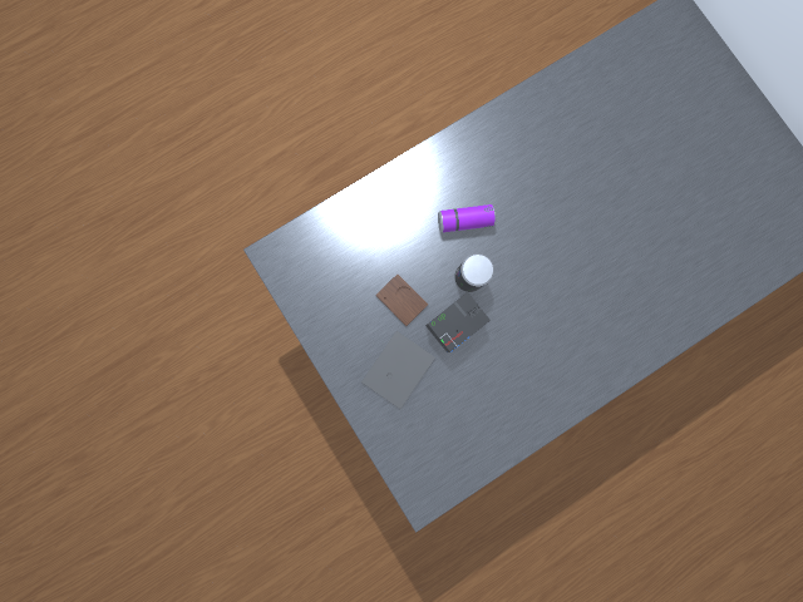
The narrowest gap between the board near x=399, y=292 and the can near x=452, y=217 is 14.6 cm.
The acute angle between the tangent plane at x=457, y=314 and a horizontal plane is 0 deg.
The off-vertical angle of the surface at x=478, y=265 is 90 deg.
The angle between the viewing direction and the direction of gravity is 6 deg.
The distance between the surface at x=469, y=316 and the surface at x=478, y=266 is 11.5 cm.
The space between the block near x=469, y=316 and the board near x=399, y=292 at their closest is 3.1 cm.
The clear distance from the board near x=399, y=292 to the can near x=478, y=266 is 8.6 cm.
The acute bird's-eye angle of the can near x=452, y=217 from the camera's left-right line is 7 deg.
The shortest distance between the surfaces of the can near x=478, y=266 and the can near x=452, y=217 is 7.6 cm.
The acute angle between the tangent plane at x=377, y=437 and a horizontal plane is 0 deg.
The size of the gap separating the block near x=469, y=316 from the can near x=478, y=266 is 1.2 cm.
